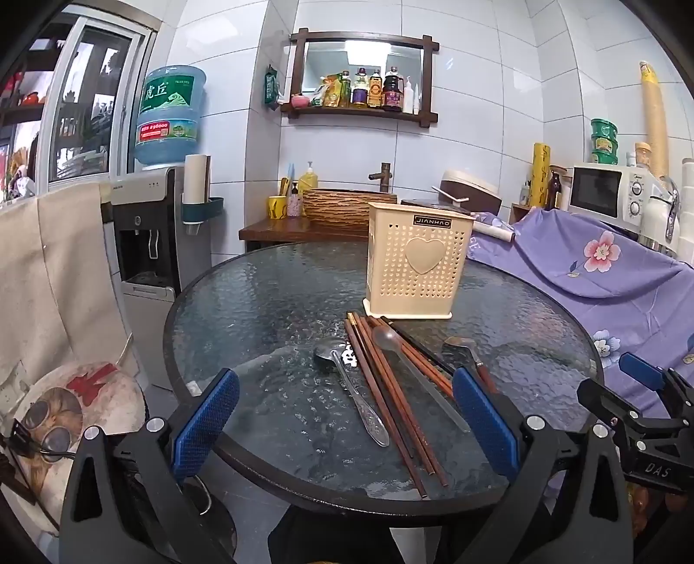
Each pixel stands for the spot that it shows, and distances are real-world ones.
distance the point at x=225, y=215 to the point at x=531, y=395 = 109 cm
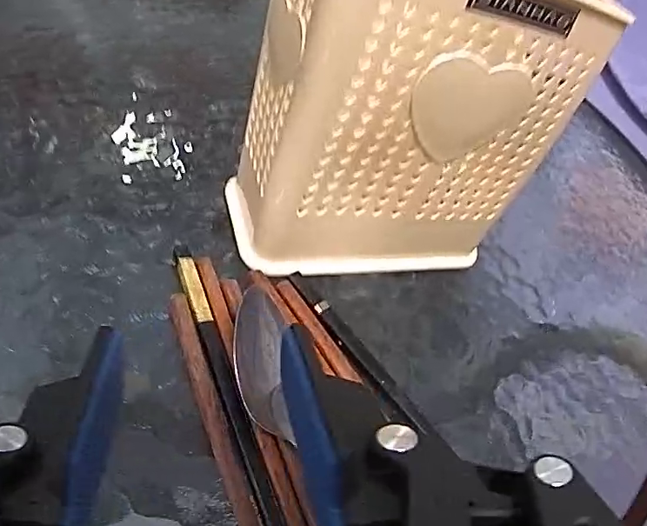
distance the point at x=171, y=103 to the point at x=32, y=482 = 28 cm
